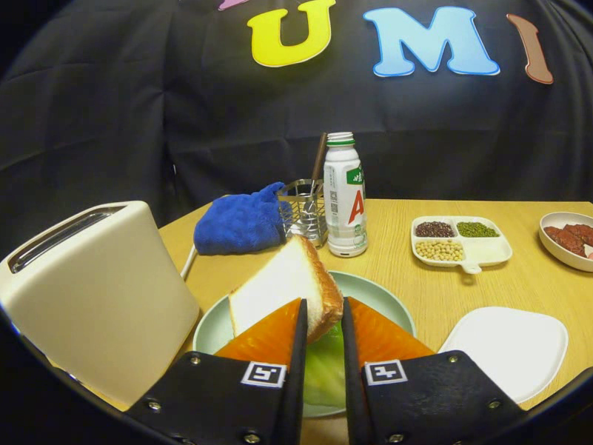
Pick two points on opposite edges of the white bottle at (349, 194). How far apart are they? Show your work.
Actual size ≈ 6.0 cm
Edge pixels: (323, 196), (364, 193)
Size in pixels = √((364 - 323)² + (196 - 193)²) = 41 px
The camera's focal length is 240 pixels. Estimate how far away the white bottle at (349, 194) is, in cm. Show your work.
Distance from the camera = focal length · actual size / size in pixels = 240 · 6.0 / 41 = 35.1 cm
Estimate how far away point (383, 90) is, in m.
0.589
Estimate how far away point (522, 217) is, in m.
0.412
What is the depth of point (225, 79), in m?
0.713
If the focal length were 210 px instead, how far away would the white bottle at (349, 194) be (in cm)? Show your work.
Distance from the camera = focal length · actual size / size in pixels = 210 · 6.0 / 41 = 30.7 cm
